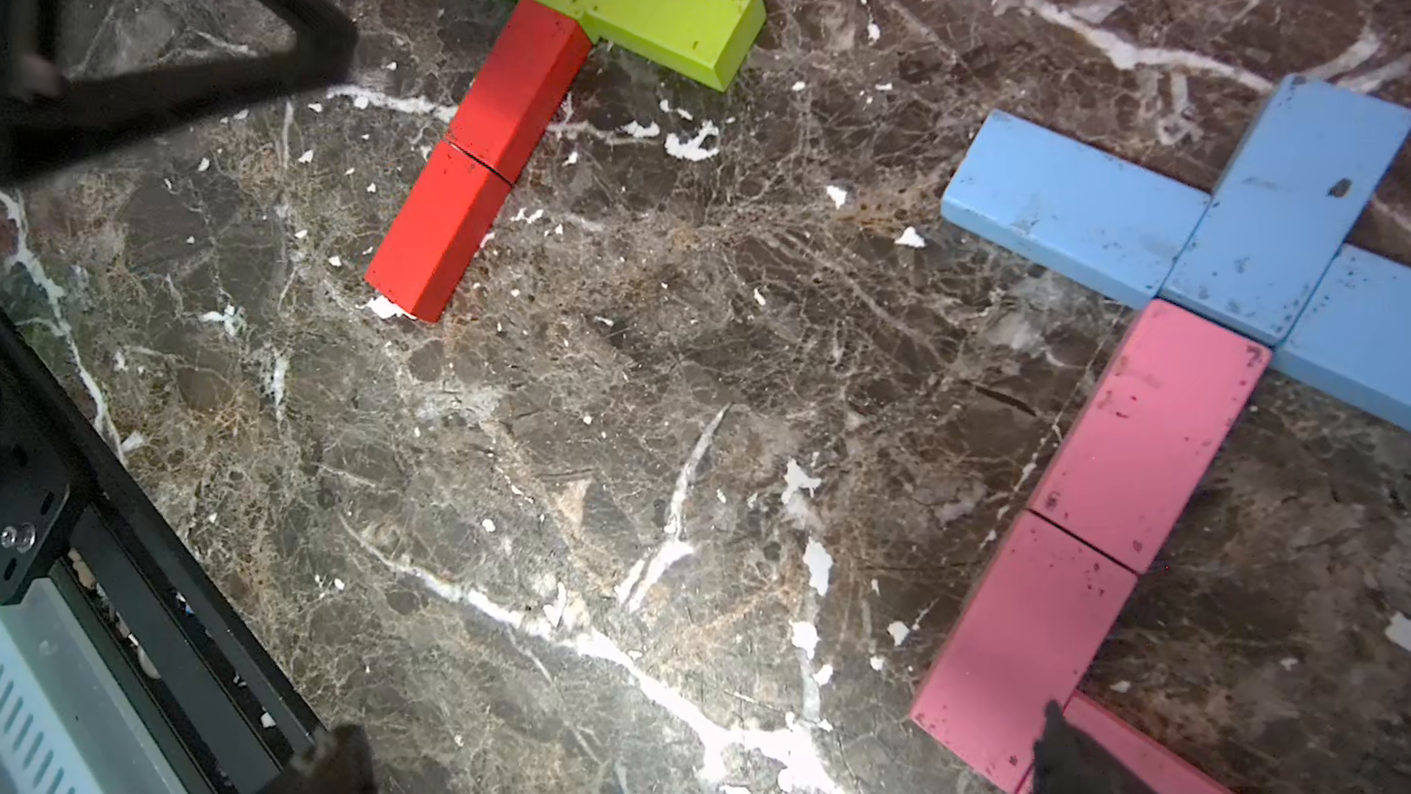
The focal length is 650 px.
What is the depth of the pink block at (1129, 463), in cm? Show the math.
True size ≈ 6.0 cm
Edge pixels: (1085, 541), (1211, 323)
Size in the image = √((1211 - 1085)² + (541 - 323)²) = 252 px
Depth = focal length × true size / size in the image = 650 × 6.0 / 252 = 15.5 cm
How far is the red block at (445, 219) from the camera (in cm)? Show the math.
True size ≈ 6.0 cm
Edge pixels: (396, 304), (478, 162)
Size in the image = √((478 - 396)² + (304 - 162)²) = 164 px
Depth = focal length × true size / size in the image = 650 × 6.0 / 164 = 23.8 cm
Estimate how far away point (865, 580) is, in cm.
19.6
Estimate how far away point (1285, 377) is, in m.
0.17
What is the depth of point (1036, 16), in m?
0.20
